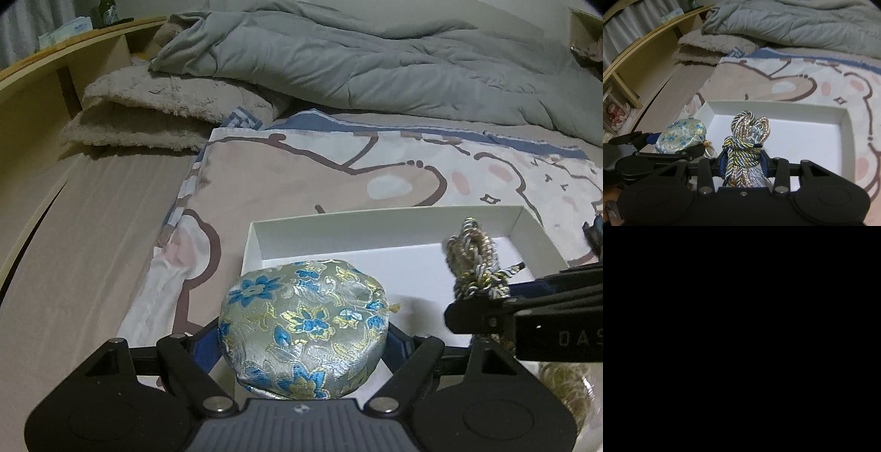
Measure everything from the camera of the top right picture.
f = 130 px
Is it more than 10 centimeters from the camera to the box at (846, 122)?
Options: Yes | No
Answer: Yes
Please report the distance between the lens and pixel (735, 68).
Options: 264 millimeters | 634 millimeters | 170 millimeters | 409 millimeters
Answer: 409 millimeters
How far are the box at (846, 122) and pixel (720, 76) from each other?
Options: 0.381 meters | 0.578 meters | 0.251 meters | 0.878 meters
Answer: 0.381 meters
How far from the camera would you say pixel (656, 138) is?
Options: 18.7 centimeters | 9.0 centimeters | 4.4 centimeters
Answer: 18.7 centimeters
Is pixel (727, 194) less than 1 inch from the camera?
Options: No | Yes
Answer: No
